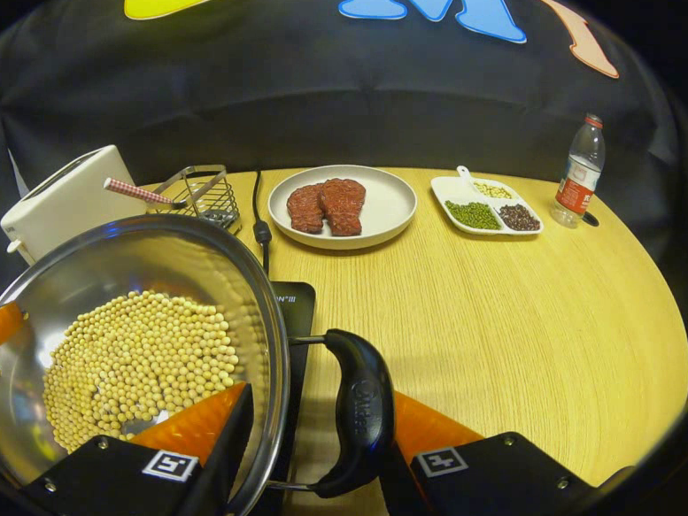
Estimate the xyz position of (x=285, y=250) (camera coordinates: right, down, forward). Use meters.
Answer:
(-0.071, -0.010, 0.341)

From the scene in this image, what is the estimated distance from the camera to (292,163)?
0.510 m

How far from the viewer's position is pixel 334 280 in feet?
1.007

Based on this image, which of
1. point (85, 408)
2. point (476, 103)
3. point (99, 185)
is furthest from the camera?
point (476, 103)

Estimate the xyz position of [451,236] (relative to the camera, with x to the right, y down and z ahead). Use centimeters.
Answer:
(14.3, -3.3, 35.7)

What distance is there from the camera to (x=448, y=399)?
198 millimetres

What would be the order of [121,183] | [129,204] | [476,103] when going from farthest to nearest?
[476,103] → [129,204] → [121,183]

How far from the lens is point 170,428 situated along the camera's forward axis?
0.071 meters

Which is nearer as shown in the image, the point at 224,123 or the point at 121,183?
the point at 121,183

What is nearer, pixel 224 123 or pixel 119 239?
pixel 119 239

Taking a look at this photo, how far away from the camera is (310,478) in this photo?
0.474ft

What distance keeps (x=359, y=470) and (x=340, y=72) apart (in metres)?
0.525

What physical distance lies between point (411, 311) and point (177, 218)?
228 mm

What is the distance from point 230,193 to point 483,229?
337mm

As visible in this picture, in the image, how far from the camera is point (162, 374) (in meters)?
0.145

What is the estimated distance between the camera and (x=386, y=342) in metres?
0.245

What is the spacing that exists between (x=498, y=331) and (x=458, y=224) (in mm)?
170

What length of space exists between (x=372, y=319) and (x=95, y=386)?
0.820 feet

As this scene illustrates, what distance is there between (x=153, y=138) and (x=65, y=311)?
0.440 m

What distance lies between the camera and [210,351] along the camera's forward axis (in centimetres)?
16.2

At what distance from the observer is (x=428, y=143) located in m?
0.468

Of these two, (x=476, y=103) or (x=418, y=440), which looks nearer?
(x=418, y=440)

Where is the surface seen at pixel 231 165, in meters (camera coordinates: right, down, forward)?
(-0.216, -0.214, 0.504)
